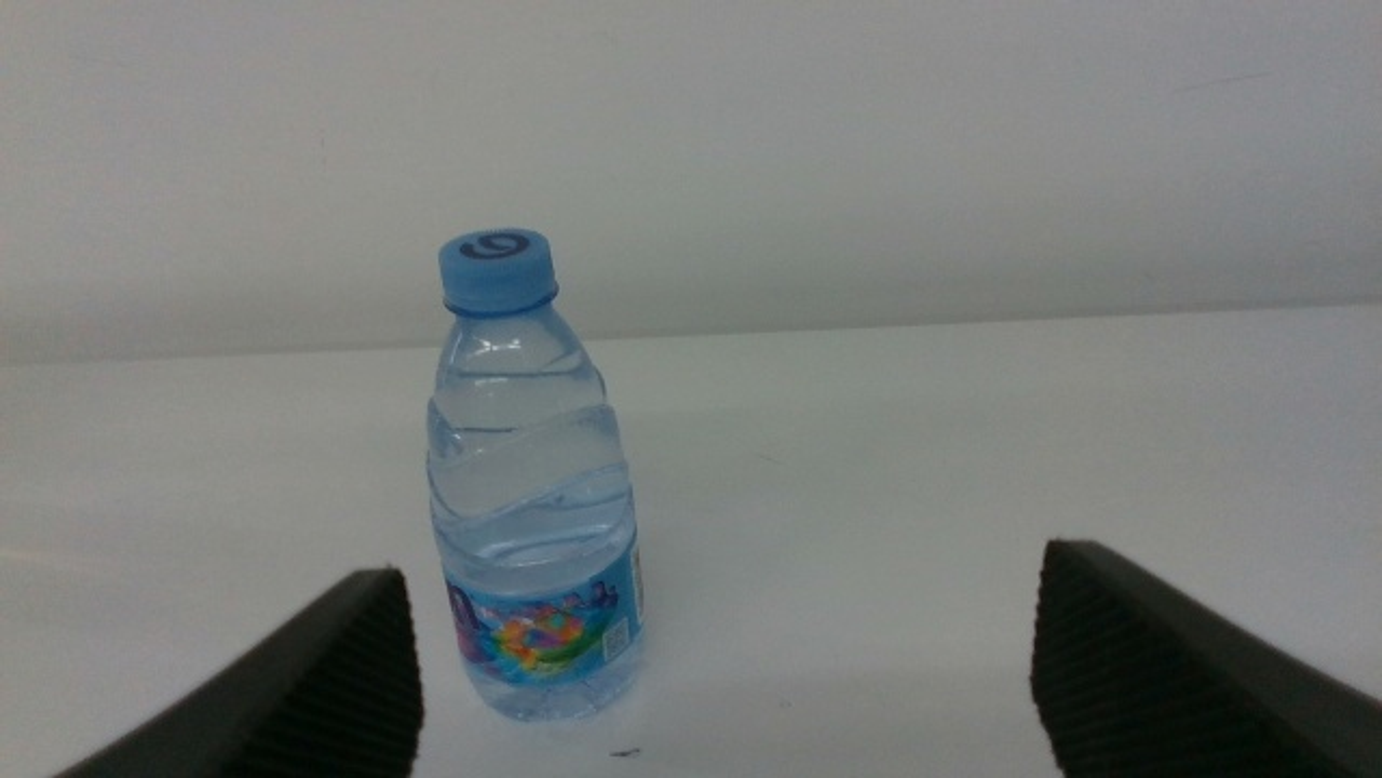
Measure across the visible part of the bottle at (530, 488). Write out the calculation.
Real span ≈ 16.0 cm
Endpoints: (506, 229), (552, 718)
Span in the image = √((552 − 506)² + (718 − 229)²) = 491 px
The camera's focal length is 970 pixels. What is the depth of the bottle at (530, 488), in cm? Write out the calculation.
Distance = focal length × real span / span in the image = 970 × 16.0 / 491 = 31.6 cm
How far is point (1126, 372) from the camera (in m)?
0.531
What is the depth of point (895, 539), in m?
0.410
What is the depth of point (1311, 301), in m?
0.644
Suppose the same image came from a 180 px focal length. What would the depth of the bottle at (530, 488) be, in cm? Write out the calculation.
Distance = focal length × real span / span in the image = 180 × 16.0 / 491 = 5.9 cm
